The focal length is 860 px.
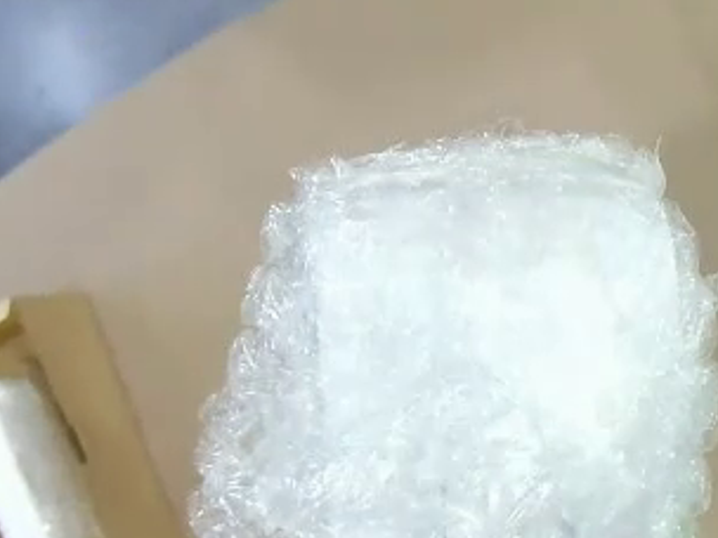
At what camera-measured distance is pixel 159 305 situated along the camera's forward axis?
661 mm

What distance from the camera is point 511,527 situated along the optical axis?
3.86 inches

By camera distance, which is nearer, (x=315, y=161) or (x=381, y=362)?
(x=381, y=362)

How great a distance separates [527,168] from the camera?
4.38 inches

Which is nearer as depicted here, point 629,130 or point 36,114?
point 629,130

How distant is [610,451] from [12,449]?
0.622 m

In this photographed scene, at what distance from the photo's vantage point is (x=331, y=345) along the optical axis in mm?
101

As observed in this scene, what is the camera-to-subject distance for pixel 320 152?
1.979ft

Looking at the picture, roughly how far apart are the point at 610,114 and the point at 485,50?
0.095 metres

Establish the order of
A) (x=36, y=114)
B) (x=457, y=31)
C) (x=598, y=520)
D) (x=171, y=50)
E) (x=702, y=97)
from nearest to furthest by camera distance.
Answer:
(x=598, y=520) < (x=702, y=97) < (x=457, y=31) < (x=171, y=50) < (x=36, y=114)

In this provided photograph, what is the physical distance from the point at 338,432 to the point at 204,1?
1782 millimetres

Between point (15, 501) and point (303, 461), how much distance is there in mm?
606

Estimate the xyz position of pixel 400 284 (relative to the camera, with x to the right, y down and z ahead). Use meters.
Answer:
(0.005, 0.002, 0.102)

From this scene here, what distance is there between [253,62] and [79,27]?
1.440 meters

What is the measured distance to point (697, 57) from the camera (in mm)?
501

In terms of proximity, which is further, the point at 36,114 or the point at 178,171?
the point at 36,114

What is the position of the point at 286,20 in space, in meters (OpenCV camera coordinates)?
(-0.056, -0.183, 0.615)

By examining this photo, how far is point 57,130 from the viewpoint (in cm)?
189.4

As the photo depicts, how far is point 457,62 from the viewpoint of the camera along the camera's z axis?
564 mm

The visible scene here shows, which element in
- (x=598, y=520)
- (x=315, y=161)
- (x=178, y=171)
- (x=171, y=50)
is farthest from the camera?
(x=171, y=50)

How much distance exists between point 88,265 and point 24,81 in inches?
57.37

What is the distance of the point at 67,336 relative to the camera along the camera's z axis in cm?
64.7

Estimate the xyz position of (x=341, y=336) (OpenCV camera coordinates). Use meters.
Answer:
(-0.002, 0.008, 0.101)
